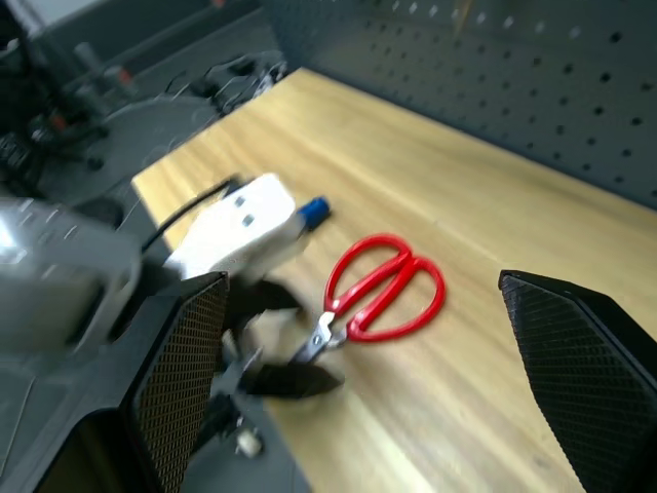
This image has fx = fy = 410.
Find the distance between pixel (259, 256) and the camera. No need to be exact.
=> approx. 22cm
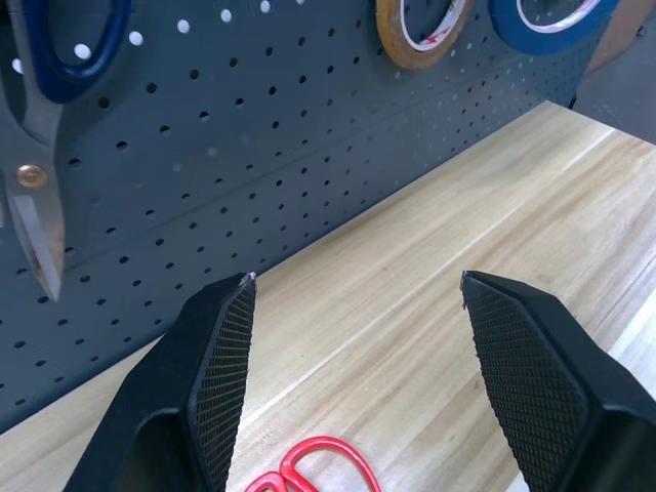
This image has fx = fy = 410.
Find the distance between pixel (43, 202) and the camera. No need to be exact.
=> approx. 19cm
